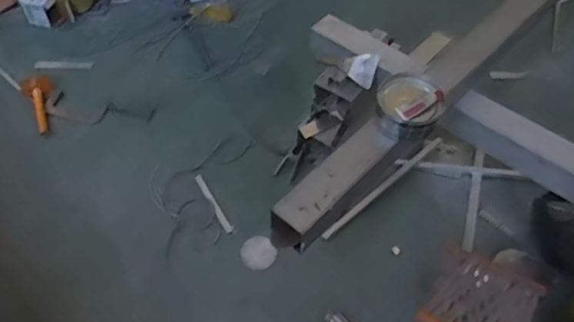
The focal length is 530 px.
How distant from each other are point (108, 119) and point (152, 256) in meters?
0.656

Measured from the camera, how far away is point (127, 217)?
2.079 meters

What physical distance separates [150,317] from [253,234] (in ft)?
1.707

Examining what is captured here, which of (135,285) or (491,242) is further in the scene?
(135,285)

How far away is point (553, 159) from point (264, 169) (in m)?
1.015

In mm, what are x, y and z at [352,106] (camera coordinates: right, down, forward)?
(222, -186, 1810)

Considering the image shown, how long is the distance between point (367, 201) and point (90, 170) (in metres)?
1.133

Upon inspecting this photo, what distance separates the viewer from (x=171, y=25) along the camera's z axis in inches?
97.28

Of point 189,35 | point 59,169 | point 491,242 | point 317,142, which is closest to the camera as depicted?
point 491,242

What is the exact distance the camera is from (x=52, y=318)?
2.064 metres

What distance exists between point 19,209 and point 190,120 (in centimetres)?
76.2

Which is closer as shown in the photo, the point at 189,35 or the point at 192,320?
the point at 192,320

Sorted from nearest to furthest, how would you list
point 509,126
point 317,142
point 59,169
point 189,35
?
point 509,126, point 317,142, point 59,169, point 189,35

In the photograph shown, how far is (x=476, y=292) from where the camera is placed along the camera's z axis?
1.453 metres

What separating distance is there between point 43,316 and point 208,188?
820 millimetres

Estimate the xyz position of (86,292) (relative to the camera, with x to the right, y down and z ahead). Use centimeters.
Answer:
(-77.1, 50.5, 207.1)

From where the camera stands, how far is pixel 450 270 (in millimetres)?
1487

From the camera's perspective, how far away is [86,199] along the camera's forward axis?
2135mm

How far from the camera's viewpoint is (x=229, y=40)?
8.441ft

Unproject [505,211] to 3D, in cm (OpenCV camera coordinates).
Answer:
(78.8, 18.1, 194.2)

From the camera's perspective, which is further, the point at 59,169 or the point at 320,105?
the point at 59,169

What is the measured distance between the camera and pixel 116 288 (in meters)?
2.053

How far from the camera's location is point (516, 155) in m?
1.607
